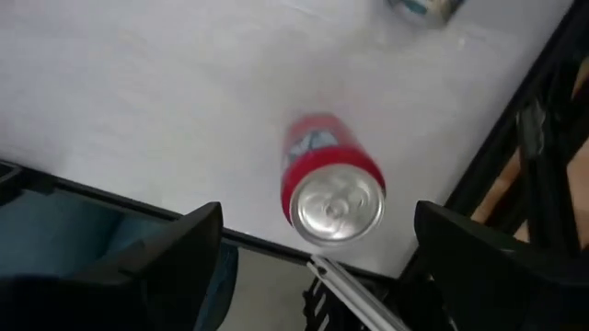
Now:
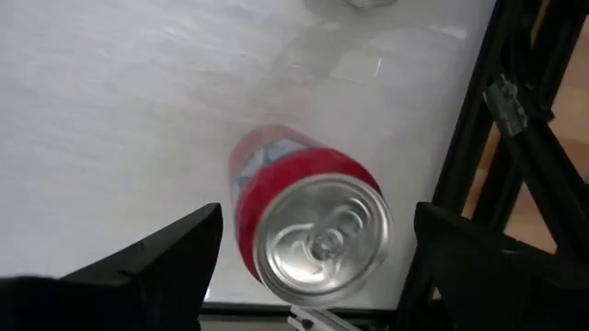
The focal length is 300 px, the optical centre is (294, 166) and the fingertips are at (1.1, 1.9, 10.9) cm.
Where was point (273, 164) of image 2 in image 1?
[313, 151]
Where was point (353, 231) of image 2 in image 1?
[357, 206]
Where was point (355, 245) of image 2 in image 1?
[357, 215]
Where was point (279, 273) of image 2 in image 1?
[303, 221]
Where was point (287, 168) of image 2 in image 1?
[321, 156]
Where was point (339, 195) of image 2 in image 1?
[352, 181]
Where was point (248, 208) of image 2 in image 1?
[290, 176]
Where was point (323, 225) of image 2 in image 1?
[337, 197]
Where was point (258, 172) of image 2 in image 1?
[302, 154]
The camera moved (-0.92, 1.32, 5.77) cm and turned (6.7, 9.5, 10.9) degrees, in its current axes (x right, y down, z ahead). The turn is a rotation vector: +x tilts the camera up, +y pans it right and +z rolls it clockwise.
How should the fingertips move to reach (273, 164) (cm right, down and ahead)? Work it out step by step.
Match in image 1: (313, 151)
Lens distortion: small
With the camera's turn undone = (313, 151) rotated by (-6.7, -9.5, -10.9) degrees = (264, 187)
Disparity in y = 187 − 164 = 23 px
Pixels from centre = 187 − 166 = 21 px
Depth = (focal length × move down − pixels from centre × move ahead) / disparity = (300 × 1.32 − 21 × 5.77) / 23 = (396 − 121.17) / 23 = 274.83 / 23 = 11.9 cm
Right of the camera = (x − centre x) × depth / focal length = (273 − 294) × 11.9 / 300 = -0.8 cm
Down from the camera = (y − centre y) × depth / focal length = (164 − 166) × 11.9 / 300 = -0.1 cm
From the fingertips = (right, down, depth) − fingertips = (-0.8, -0.1, 11.9) − (1.1, 1.9, 10.9) = (-1.9, -2.0, 1.0) cm
If I closed now, would that point be between the fingertips? no
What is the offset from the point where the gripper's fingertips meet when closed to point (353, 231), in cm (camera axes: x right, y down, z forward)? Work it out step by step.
Match in image 1: (357, 206)
Lens distortion: small
With the camera's turn undone = (357, 206) rotated by (-6.7, -9.5, -10.9) degrees = (317, 233)
Disparity in x = 317 − 353 = -36 px
Pixels from centre = 317 − 294 = 23 px
Depth = (focal length × move right − pixels from centre × move ahead) / disparity = (300 × (-0.92) − 23 × 5.77) / (-36) = (-276 − 132.71) / (-36) = -408.71 / (-36) = 11.4 cm
Right of the camera = (x − centre x) × depth / focal length = (353 − 294) × 11.4 / 300 = 2.2 cm
Down from the camera = (y − centre y) × depth / focal length = (231 − 166) × 11.4 / 300 = 2.5 cm
From the fingertips = (right, down, depth) − fingertips = (2.2, 2.5, 11.4) − (1.1, 1.9, 10.9) = (1.1, 0.6, 0.5) cm
If I closed now, would that point be between the fingertips? yes
